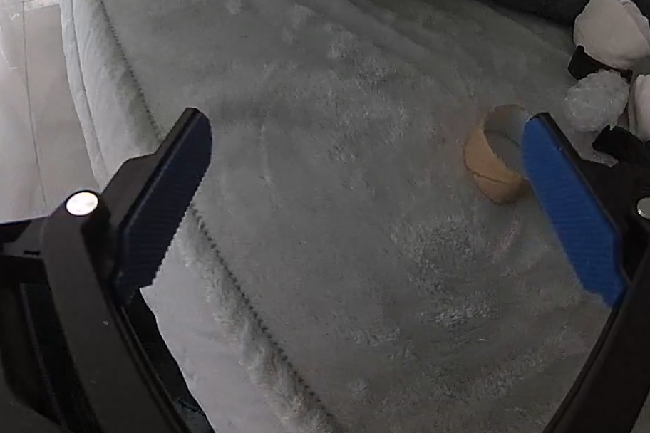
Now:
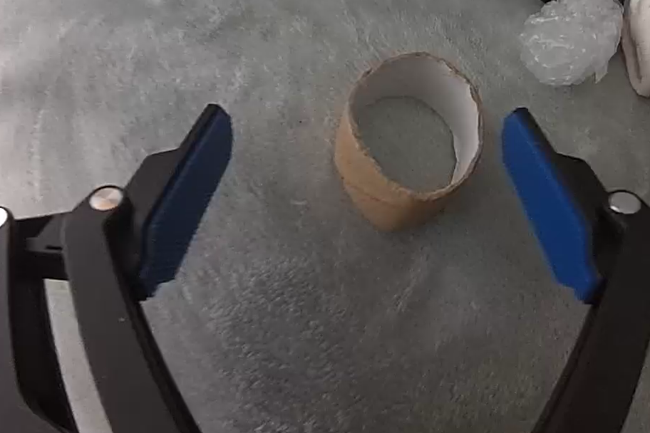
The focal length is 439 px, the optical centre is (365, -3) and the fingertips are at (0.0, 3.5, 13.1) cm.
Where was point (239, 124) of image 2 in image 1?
[410, 141]
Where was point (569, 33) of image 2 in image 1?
[595, 99]
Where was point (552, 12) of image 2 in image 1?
[585, 85]
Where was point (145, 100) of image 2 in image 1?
[348, 123]
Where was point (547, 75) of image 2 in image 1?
[579, 124]
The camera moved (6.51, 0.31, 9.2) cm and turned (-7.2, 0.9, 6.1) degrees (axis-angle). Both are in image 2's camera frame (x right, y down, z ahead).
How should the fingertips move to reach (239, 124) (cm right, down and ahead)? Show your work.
Same point in image 1: (410, 141)
Lens distortion: small
Without the rotation = (410, 141) rotated by (7.2, -0.9, -6.1) degrees = (413, 77)
Shift in x = 413 - 239 = 174 px
Pixels from centre = 413 - 365 = 48 px
Depth = (focal length × move right - pixels from centre × move ahead) / shift = (439 × 6.51 - 48 × 9.2) / 174 = (2857.89 - 441.6) / 174 = 2416.29 / 174 = 13.9 cm
Right of the camera ≈ -4.2 cm
Down from the camera ≈ 4.3 cm
From the fingertips = (right, down, depth) - fingertips = (-4.2, 4.3, 13.9) - (0.0, 3.5, 13.1) = (-4.2, 0.8, 0.8) cm
Between the fingers? maybe
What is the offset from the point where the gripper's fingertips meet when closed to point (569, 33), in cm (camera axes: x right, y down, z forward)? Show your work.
Same point in image 1: (595, 99)
Lens distortion: too large to triangulate
Depth by eye ≈ 16.0 cm
Right of the camera ≈ 8.1 cm
Down from the camera ≈ 1.5 cm
From the fingertips = (right, down, depth) - fingertips = (8.1, 1.5, 16.0) - (0.0, 3.5, 13.1) = (8.1, -2.0, 2.9) cm
Between the fingers? no
